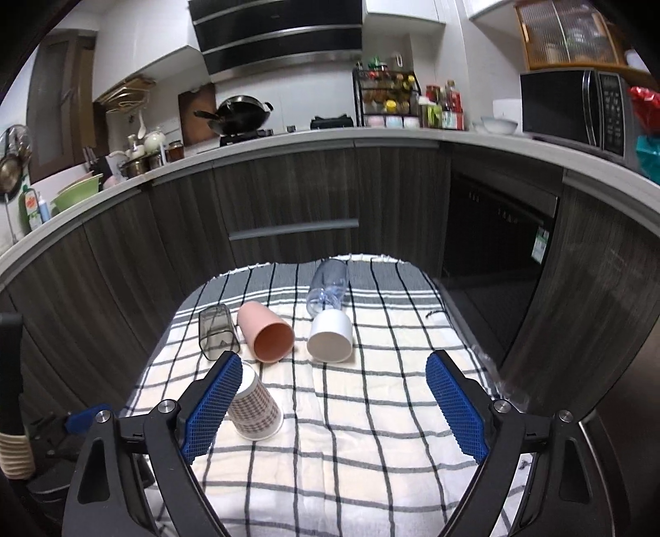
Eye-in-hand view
The gripper's maximum opening is 7.8 centimetres. Is the white cup at <331, 336> too wide to go between the fingers? (Y/N)
N

Imagine sliding the white cup at <331, 336> to where the cloth at <365, 455> is: how far left/right, up/down and forward/back does it go, by the camera's axes? I need it in centimetres.
Right by 4.2 centimetres, then down by 12.9 centimetres, then back by 10.5 centimetres

If the robot picked up the cloth at <365, 455>, which horizontal direction would it need to carry it to reach the houndstooth paper cup at <258, 416>?
Left

